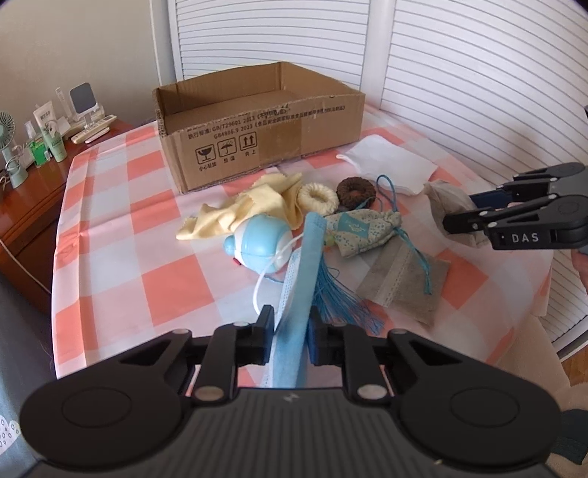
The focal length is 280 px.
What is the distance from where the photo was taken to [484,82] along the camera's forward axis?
0.350m

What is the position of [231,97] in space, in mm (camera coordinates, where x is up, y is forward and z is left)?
(270, 470, 117)

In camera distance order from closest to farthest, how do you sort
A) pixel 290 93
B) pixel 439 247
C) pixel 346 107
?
pixel 439 247 → pixel 346 107 → pixel 290 93

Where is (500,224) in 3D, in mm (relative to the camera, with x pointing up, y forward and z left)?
(11, 153, -142)

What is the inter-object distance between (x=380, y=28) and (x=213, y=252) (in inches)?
19.92

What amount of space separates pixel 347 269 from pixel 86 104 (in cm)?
74.2

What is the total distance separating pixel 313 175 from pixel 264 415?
0.976 feet

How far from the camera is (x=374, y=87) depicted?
1.631ft

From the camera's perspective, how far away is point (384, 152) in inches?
14.04

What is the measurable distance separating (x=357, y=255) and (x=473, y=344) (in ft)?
0.426

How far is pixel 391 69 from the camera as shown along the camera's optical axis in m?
0.452

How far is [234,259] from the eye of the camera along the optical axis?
23.8cm

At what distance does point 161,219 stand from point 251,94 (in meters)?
0.342

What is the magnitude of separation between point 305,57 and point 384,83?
8.77 inches

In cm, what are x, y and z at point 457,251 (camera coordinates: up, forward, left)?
(-1.1, 24.5, -16.5)

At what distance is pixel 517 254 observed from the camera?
0.237m

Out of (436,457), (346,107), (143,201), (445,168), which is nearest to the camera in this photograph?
(436,457)

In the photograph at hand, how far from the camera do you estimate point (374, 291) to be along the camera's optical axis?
7.89 inches

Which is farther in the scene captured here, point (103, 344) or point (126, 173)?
point (126, 173)

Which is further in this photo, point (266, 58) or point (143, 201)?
point (266, 58)

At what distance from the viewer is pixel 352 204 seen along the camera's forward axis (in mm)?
278

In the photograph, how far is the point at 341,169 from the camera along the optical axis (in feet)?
1.103

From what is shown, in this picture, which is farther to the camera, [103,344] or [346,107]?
[346,107]
